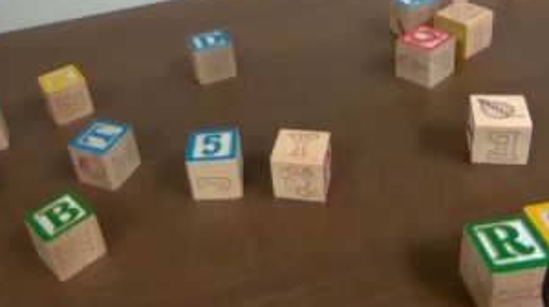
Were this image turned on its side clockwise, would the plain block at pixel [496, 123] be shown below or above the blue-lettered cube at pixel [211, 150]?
below
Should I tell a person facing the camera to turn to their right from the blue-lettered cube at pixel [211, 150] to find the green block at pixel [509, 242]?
no
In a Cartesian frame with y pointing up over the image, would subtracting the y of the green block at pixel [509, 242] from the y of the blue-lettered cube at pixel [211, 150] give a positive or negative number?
positive
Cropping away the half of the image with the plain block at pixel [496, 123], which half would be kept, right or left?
left
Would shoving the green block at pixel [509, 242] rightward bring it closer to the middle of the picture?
no
